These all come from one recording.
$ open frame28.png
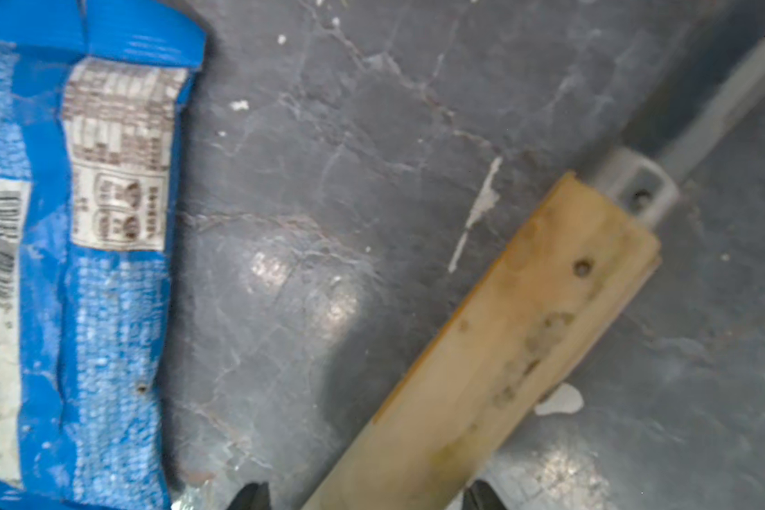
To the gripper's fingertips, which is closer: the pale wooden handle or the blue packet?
the pale wooden handle
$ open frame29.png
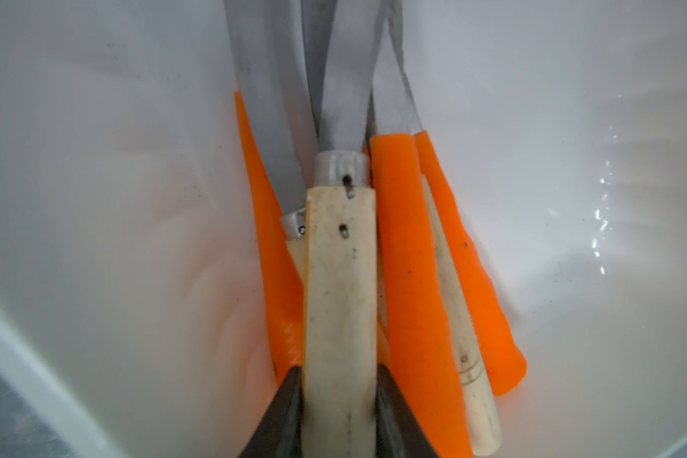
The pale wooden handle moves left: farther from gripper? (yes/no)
no
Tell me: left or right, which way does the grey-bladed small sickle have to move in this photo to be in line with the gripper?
right
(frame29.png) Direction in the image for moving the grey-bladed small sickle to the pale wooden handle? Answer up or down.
down
